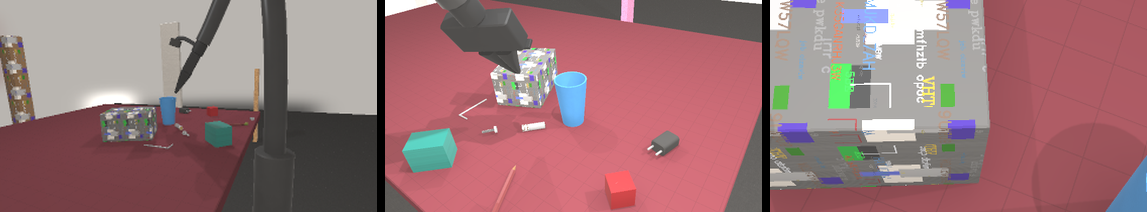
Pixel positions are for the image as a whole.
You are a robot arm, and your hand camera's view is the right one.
How far from the spot at pixel x=786, y=207 is the box at pixel x=849, y=68?
10.7 cm
the spot at pixel x=899, y=103 further than 29 cm from cam
no
distance camera the box at pixel x=849, y=68
22.6 cm
Which is farther from the spot the photo was taken from, the spot at pixel x=1038, y=169 or the spot at pixel x=844, y=47?
the spot at pixel x=1038, y=169
What's the straight distance from the spot at pixel x=797, y=211 over to the spot at pixel x=844, y=47?
10.9 cm
How far is the spot at pixel x=1137, y=174 from the spot at pixel x=899, y=103?
10.3 cm
From this vantage point, how far off is the spot at pixel x=795, y=47?
22.9 cm
